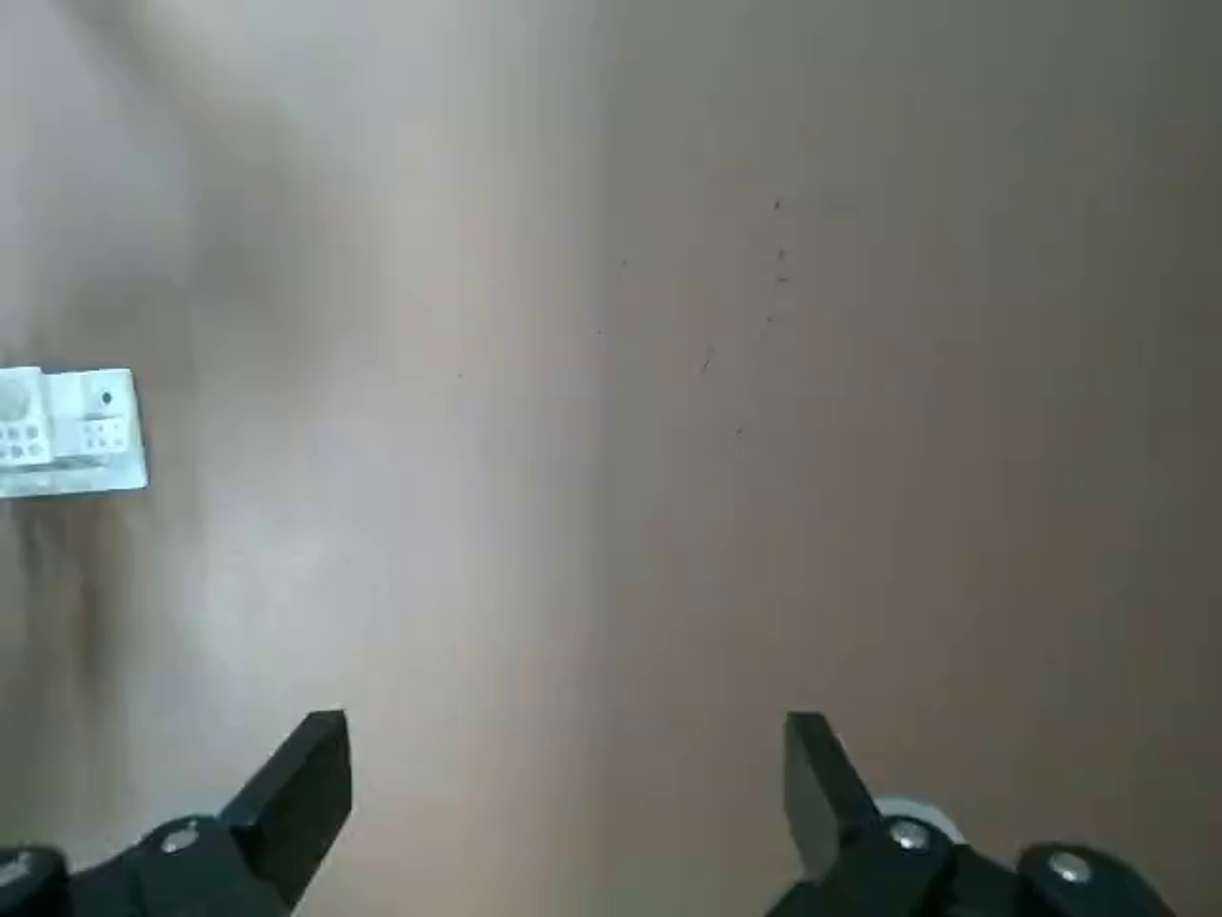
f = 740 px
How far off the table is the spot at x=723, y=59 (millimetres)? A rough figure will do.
0 millimeters
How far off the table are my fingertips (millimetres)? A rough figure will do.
441 millimeters
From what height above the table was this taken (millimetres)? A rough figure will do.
589 millimeters
